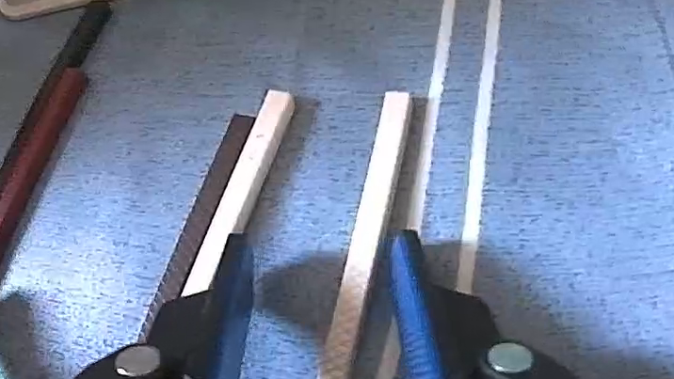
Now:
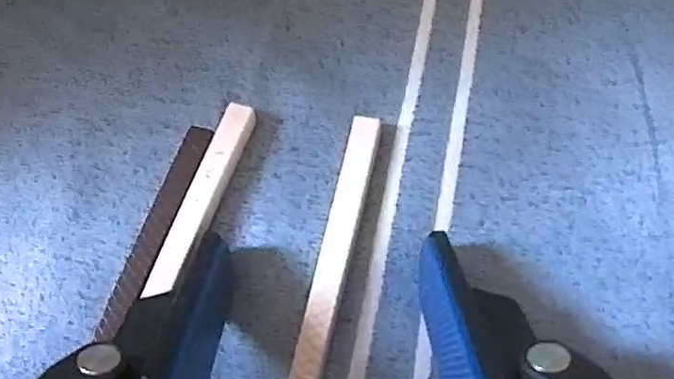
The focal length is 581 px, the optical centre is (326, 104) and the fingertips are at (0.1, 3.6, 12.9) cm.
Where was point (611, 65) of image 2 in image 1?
[632, 20]
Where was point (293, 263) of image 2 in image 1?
[332, 233]
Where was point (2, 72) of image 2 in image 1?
[62, 87]
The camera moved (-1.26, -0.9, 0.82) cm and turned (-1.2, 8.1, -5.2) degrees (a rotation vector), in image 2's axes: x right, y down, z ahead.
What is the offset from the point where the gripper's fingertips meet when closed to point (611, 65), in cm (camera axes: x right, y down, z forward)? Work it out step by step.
Match in image 1: (632, 20)
Lens distortion: too large to triangulate
Depth ≈ 14.8 cm
Right of the camera ≈ 7.9 cm
Down from the camera ≈ -1.1 cm
From the fingertips = (right, down, depth) − fingertips = (7.9, -1.1, 14.8) − (0.1, 3.6, 12.9) = (7.8, -4.7, 1.9) cm
Would closing now pinch that exact spot? no
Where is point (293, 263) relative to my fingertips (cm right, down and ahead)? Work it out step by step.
Match in image 1: (332, 233)
Lens distortion: small
Without the rotation = (332, 233) rotated by (1.2, -8.1, 5.2) degrees = (238, 218)
Shift in x = 238 − 293 = -55 px
Pixels from centre = 238 − 326 = -88 px
Depth = (focal length × move right − pixels from centre × move ahead) ÷ shift = (581 × (-1.26) − (-88) × 0.82) ÷ (-55) = (-732.06 − (-72.16)) ÷ (-55) = -659.9 ÷ (-55) = 12.0 cm
Right of the camera = (x − centre x) × depth ÷ focal length = (293 − 326) × 12.0 ÷ 581 = -0.7 cm
Down from the camera = (y − centre y) × depth ÷ focal length = (263 − 104) × 12.0 ÷ 581 = 3.3 cm
From the fingertips = (right, down, depth) − fingertips = (-0.7, 3.3, 12.0) − (0.1, 3.6, 12.9) = (-0.8, -0.3, -0.9) cm
Would closing now pinch that exact spot? yes
